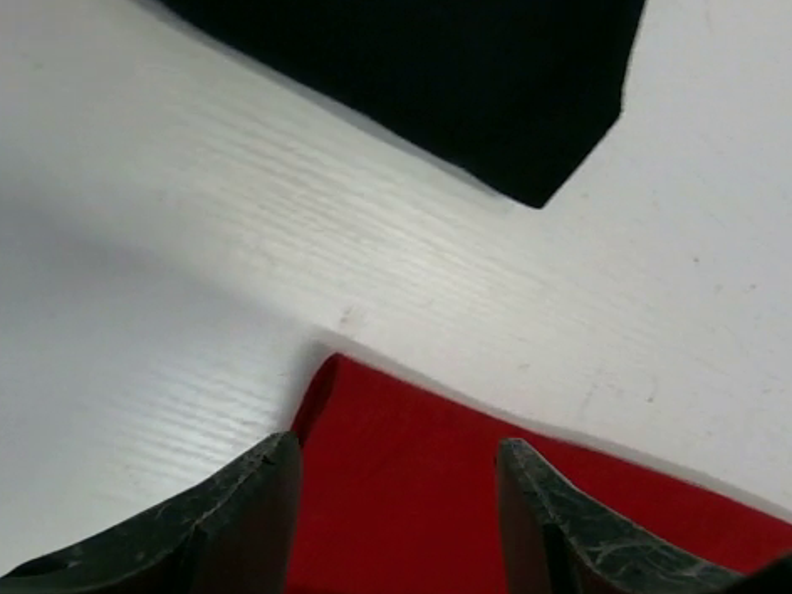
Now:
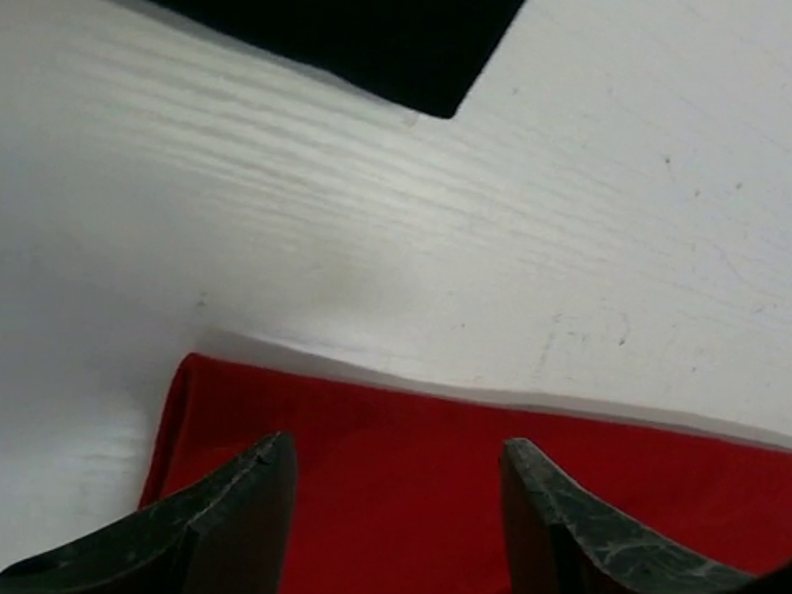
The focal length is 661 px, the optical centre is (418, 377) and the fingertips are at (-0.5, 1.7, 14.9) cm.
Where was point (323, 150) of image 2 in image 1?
[445, 222]
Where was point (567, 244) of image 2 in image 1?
[613, 314]
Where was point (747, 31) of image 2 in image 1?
[763, 170]
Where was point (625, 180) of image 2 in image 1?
[662, 271]
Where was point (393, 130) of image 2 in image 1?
[496, 214]
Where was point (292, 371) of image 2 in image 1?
[403, 380]
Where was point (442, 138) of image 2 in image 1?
[529, 224]
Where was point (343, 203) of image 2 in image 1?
[453, 261]
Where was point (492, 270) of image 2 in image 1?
[554, 326]
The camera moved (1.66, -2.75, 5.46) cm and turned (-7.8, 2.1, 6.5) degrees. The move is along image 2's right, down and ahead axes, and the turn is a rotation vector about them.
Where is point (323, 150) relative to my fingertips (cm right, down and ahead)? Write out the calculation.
In image 1: (445, 222)
Lens distortion: small
With the camera's turn undone = (445, 222) rotated by (7.8, -2.1, -6.5) degrees = (398, 123)
Parallax in x = 398 - 323 = 75 px
Pixels from centre = 398 - 418 = -20 px
Depth = (focal length · move right - pixels from centre · move ahead) / parallax = (661 · 1.66 - (-20) · 5.46) / 75 = (1097.26 - (-109.2)) / 75 = 1206.46 / 75 = 16.1 cm
Right of the camera = (x - centre x) · depth / focal length = (323 - 418) · 16.1 / 661 = -2.3 cm
Down from the camera = (y - centre y) · depth / focal length = (150 - 377) · 16.1 / 661 = -5.5 cm
Offset = (right, down, depth) - fingertips = (-2.3, -5.5, 16.1) - (-0.5, 1.7, 14.9) = (-1.8, -7.2, 1.2) cm
Would the fingertips close on that exact spot? no
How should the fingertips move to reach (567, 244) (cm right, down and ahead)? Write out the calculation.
In image 1: (613, 314)
Lens distortion: small
With the camera's turn undone = (613, 314) rotated by (7.8, -2.1, -6.5) degrees = (578, 202)
Parallax in y = 202 - 244 = -42 px
Pixels from centre = 202 - 377 = -175 px
Depth = (focal length · move down - pixels from centre · move ahead) / parallax = (661 · (-2.75) - (-175) · 5.46) / (-42) = (-1817.75 - (-955.5)) / (-42) = -862.25 / (-42) = 20.5 cm
Right of the camera = (x - centre x) · depth / focal length = (567 - 418) · 20.5 / 661 = 4.6 cm
Down from the camera = (y - centre y) · depth / focal length = (244 - 377) · 20.5 / 661 = -4.1 cm
Offset = (right, down, depth) - fingertips = (4.6, -4.1, 20.5) - (-0.5, 1.7, 14.9) = (5.1, -5.8, 5.6) cm
Would the fingertips close on that exact spot? no
